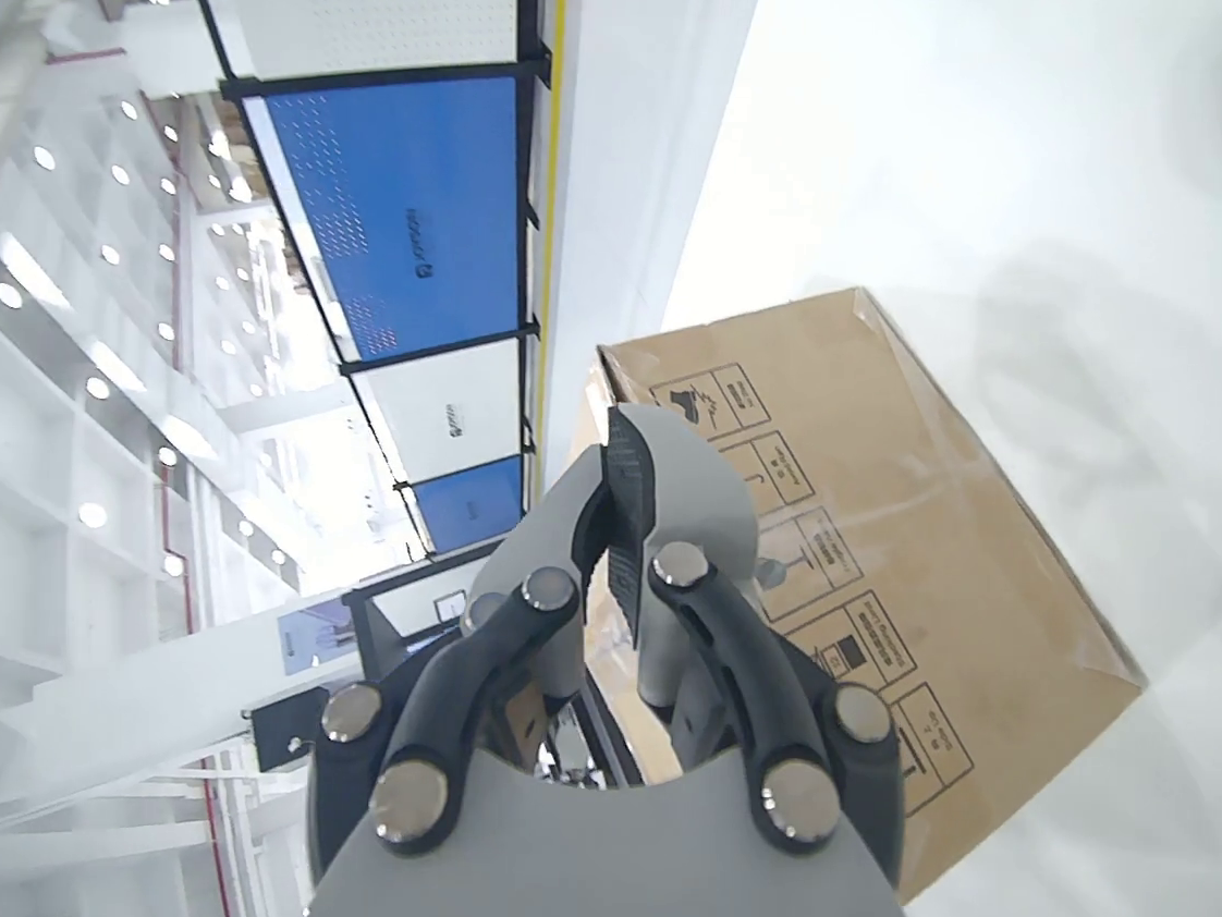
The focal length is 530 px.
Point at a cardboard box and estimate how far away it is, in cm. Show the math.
Position in the image: (925, 587)
Endpoints: (698, 327), (1031, 796)
Apparent span = √((1031 − 698)² + (796 − 327)²) = 575 px
Physical span ≈ 23.0 cm
Depth = focal length × physical span ÷ apparent span = 530 × 23.0 ÷ 575 = 21.2 cm
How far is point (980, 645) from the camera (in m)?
0.212
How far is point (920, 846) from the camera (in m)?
0.175
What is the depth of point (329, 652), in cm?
325.5
